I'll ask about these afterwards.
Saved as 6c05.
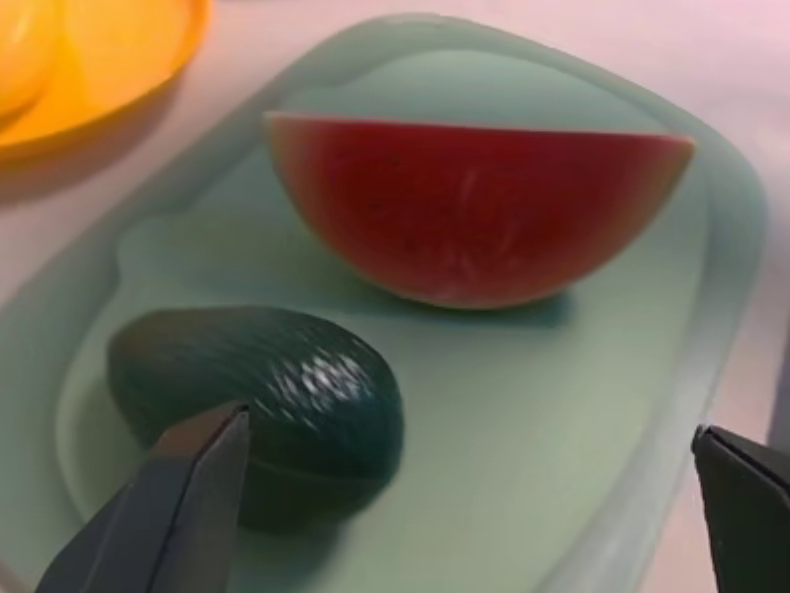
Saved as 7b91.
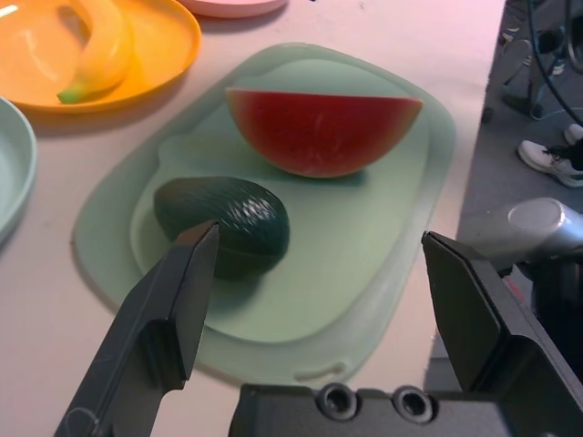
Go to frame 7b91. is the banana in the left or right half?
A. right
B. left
B

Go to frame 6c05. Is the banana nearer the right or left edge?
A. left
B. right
A

